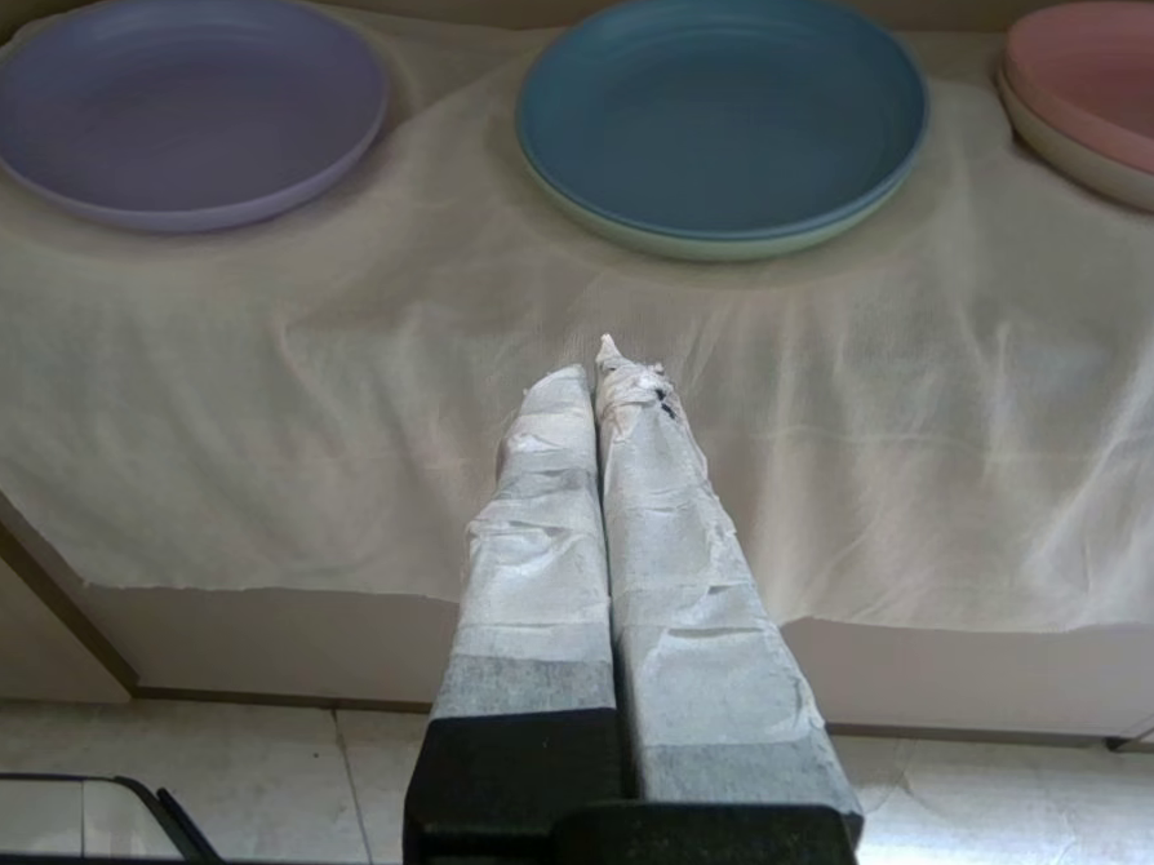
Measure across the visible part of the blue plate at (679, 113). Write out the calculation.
Real span ~ 19.0 cm
Endpoints: (518, 113), (927, 113)
Span in the image = 927 - 518 = 409 px
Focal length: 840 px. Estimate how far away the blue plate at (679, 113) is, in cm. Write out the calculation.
Distance = focal length * real span / span in the image = 840 * 19.0 / 409 = 39.0 cm
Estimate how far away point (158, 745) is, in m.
0.72
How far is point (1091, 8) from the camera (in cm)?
45.0
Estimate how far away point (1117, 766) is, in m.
0.69
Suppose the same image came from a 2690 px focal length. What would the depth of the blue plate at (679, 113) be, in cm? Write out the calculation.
Distance = focal length * real span / span in the image = 2690 * 19.0 / 409 = 125.0 cm
